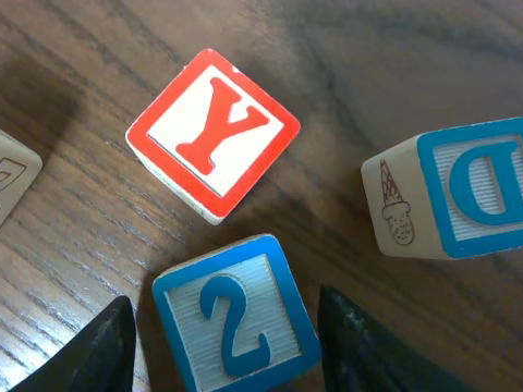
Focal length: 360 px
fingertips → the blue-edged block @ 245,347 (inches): 0.9
